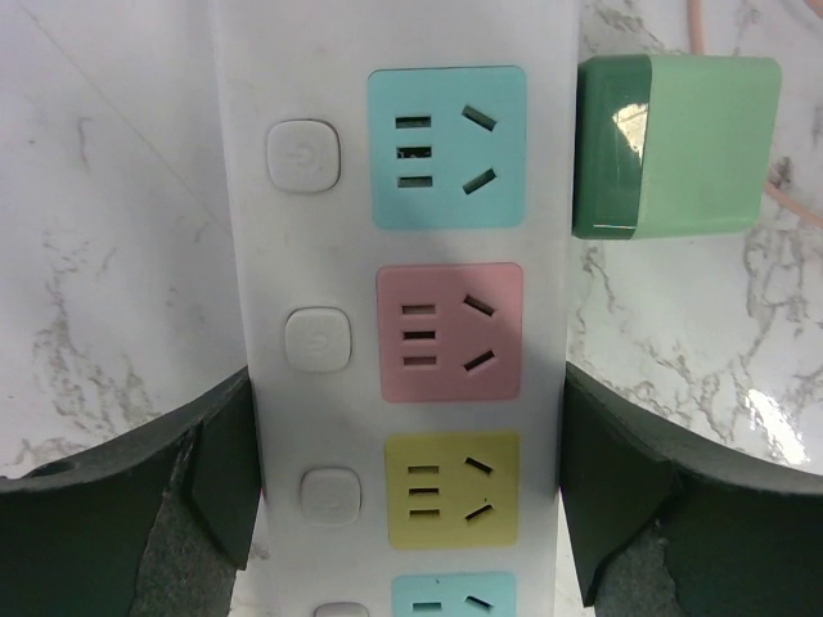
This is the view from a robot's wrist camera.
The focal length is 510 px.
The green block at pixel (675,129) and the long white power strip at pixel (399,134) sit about 6 centimetres from each other.
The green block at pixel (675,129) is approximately 4 centimetres in width.
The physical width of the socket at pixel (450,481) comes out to 3 centimetres.
